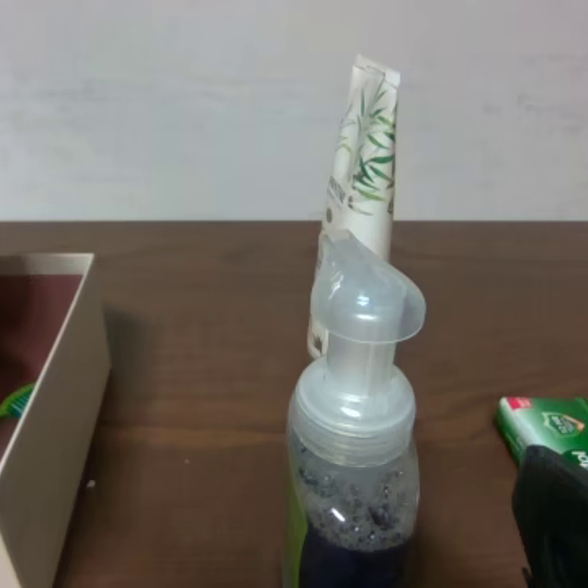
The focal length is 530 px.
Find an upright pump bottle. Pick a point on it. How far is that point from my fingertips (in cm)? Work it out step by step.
Where the fingertips would meet: pixel (250, 486), depth ~ 9.5 cm
Upright pump bottle: pixel (355, 407), depth ~ 16.3 cm
Ahead = object depth - fingertip depth = 16.3 - 9.5 = 6.8 cm
Right of the fingertips ~ 3.2 cm
Down from the fingertips ~ 0.1 cm
Total distance = sqrt(ahead**2 + right**2 + down**2) = sqrt(6.8**2 + 3.2**2 + 0.1**2) = 7.5 cm
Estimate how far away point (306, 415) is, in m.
0.174
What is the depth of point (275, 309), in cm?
45.7
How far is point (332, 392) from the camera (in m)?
0.168
